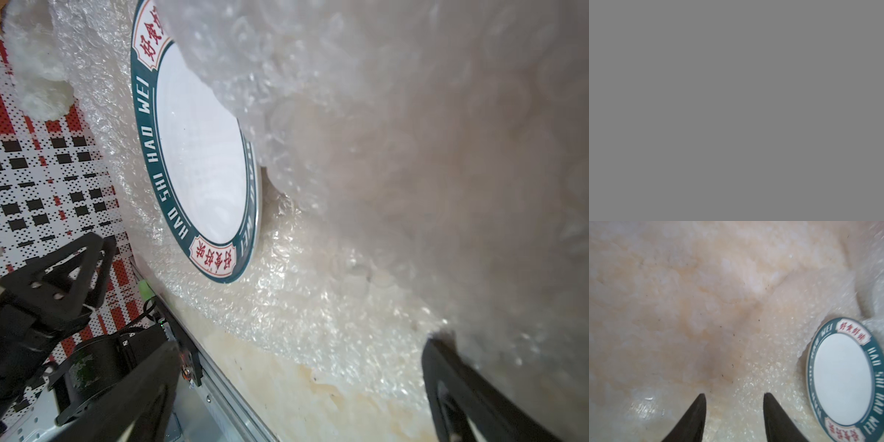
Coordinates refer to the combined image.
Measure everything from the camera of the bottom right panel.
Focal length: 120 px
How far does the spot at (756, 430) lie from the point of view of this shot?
15.8 centimetres
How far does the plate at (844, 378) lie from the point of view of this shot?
20.6 centimetres
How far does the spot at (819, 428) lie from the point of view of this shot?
18.1 centimetres
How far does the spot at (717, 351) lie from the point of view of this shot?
16.1 centimetres
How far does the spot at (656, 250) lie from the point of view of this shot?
15.5 centimetres
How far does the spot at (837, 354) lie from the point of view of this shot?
21.0 centimetres
